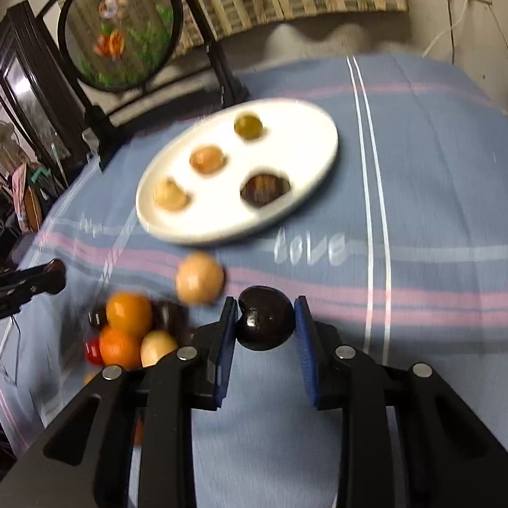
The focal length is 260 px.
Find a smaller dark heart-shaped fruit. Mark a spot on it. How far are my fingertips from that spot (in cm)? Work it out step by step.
Where the fingertips would meet: at (269, 310), depth: about 12.9 cm
Smaller dark heart-shaped fruit: at (265, 317), depth: about 11.2 cm
Forward = object depth - fingertip depth = 11.2 - 12.9 = -1.7 cm
Right of the fingertips: about -0.2 cm
Down from the fingertips: about -0.2 cm
Total distance = sqrt(forward^2 + right^2 + down^2) = sqrt((-1.7)^2 + (-0.2)^2 + (-0.2)^2) = 1.7 cm
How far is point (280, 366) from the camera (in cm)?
16.0
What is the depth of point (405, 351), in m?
0.137
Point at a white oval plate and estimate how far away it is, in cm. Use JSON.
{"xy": [312, 125], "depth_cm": 29.1}
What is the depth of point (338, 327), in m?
0.165
